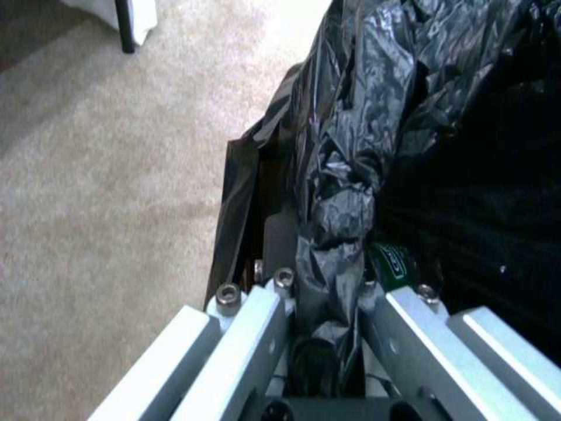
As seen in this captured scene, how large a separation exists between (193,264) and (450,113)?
43.1 centimetres

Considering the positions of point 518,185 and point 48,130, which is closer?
point 518,185

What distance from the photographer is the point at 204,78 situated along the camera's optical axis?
67.7 cm

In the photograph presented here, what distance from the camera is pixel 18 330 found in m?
0.374

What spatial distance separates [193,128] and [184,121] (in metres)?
0.022

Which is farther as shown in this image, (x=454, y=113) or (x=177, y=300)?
(x=177, y=300)

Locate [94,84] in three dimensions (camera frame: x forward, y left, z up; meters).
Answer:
(0.584, 0.383, 0.192)

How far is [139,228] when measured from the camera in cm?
47.7

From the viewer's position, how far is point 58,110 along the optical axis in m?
0.536

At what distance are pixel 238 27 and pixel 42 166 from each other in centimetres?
54.0

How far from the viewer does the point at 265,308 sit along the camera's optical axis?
85 millimetres

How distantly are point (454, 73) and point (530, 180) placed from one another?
3.61 inches

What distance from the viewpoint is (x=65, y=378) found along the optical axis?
1.201 ft

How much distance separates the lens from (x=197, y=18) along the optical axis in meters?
0.770

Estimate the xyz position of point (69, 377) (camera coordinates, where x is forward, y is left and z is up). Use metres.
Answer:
(0.367, 0.273, -0.164)

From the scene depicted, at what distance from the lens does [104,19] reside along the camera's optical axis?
2.131ft

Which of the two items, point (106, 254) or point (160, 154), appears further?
point (160, 154)
